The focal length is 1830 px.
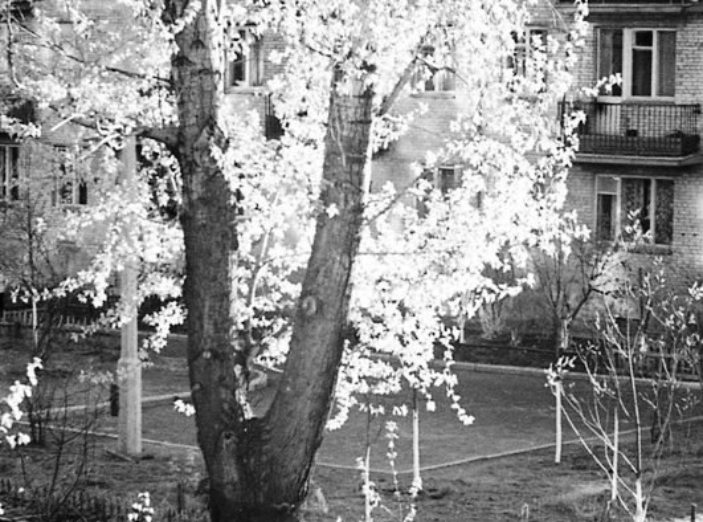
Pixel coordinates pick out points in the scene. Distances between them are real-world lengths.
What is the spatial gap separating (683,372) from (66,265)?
16205 millimetres

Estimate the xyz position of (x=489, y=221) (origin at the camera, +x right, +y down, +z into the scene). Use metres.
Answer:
(1.32, -0.37, 17.46)

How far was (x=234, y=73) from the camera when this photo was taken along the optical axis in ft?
135

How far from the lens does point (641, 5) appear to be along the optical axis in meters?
34.0

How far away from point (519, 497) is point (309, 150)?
229 inches

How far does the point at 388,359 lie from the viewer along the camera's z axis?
30.7 meters

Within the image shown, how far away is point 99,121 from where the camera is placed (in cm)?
1508

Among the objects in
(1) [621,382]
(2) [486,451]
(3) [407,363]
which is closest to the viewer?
(3) [407,363]

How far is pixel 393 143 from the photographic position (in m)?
37.4

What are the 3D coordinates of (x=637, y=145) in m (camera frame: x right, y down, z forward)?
(5.34, -2.16, 34.12)

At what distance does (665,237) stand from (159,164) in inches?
660

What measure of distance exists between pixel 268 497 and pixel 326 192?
96.9 inches

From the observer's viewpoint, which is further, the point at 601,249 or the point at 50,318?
the point at 601,249

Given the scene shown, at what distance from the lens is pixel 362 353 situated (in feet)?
60.7

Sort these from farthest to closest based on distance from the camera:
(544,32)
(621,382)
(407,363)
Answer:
(544,32), (621,382), (407,363)

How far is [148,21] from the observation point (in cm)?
1554

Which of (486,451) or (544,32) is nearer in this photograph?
(486,451)

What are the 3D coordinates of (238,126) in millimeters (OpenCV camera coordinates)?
(-1074, -1282, 17449)

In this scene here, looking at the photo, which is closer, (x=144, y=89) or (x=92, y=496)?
(x=144, y=89)

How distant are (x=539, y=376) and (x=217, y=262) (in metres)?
17.2

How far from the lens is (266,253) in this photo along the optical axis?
1722 centimetres

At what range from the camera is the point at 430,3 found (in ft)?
50.0

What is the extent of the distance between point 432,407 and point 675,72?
17.5 meters
